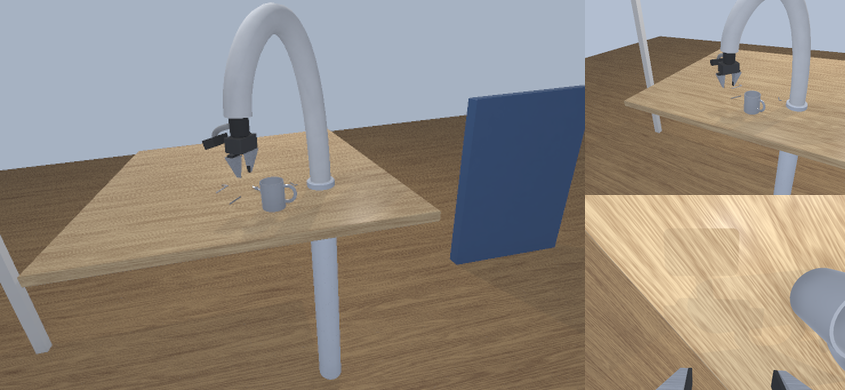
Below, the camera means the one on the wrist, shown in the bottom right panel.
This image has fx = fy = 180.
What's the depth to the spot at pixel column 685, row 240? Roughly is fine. Its depth is about 8 inches.
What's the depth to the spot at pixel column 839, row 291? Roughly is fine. Its depth is about 6 inches.
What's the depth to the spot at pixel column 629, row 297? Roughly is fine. Its depth is about 44 inches.
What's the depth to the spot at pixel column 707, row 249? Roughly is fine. Its depth is about 8 inches.
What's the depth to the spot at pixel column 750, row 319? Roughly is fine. Its depth is about 9 inches.
